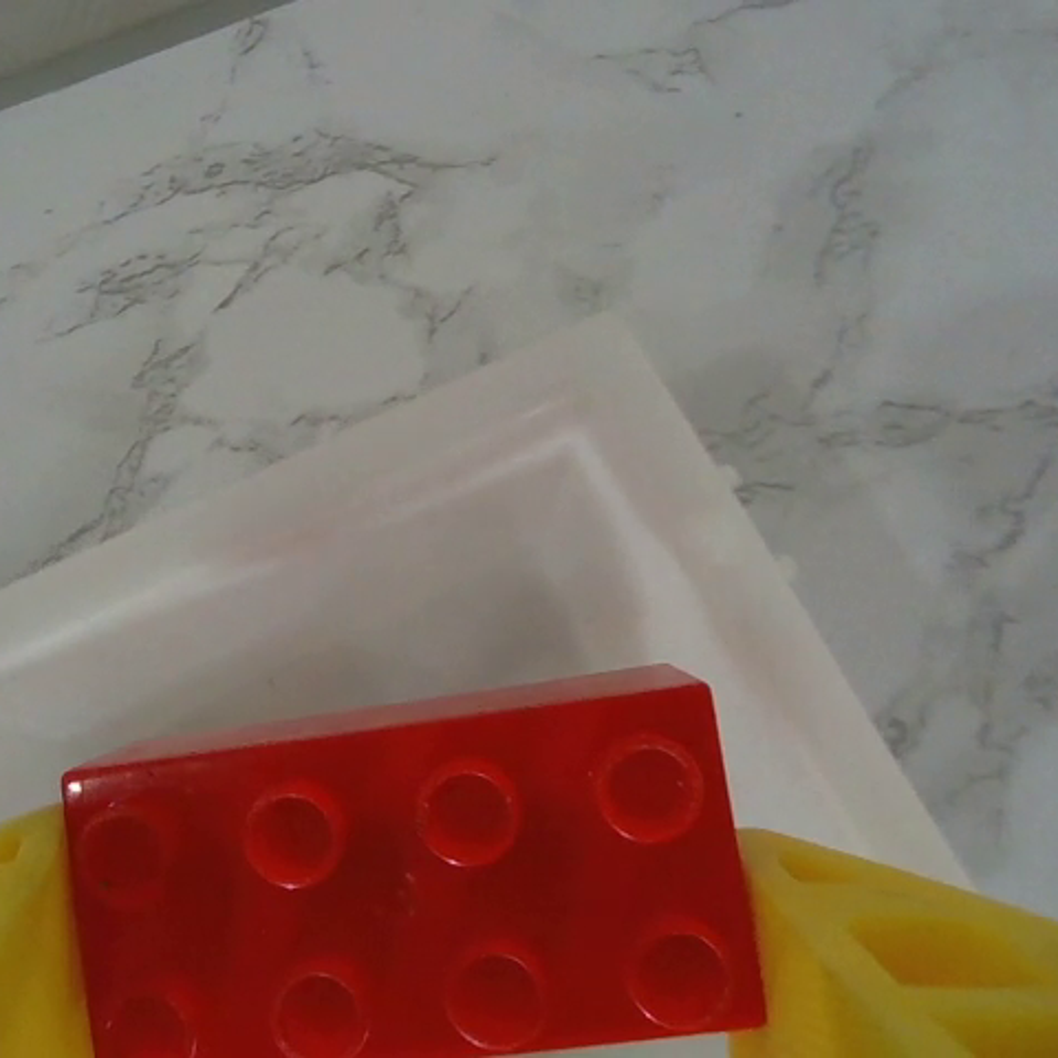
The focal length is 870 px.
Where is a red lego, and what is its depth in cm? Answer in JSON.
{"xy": [499, 869], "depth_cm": 7.9}
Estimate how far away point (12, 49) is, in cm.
24.3
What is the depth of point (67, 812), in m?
0.082
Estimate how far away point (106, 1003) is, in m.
0.080
